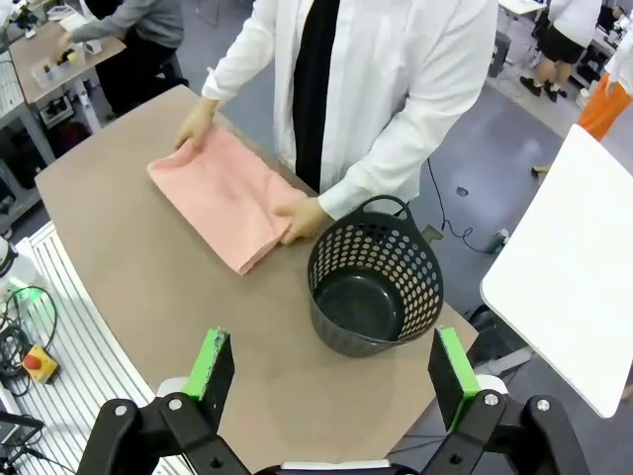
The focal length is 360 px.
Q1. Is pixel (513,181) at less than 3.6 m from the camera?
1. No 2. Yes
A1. 2

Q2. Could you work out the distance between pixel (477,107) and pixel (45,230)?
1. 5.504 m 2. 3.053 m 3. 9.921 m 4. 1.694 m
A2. 2

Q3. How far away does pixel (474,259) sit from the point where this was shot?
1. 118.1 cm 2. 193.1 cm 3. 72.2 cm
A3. 2

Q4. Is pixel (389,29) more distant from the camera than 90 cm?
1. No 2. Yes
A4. 1

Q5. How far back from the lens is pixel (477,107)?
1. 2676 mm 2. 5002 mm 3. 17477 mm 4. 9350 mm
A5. 1

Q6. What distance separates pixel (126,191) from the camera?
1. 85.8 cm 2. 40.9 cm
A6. 1

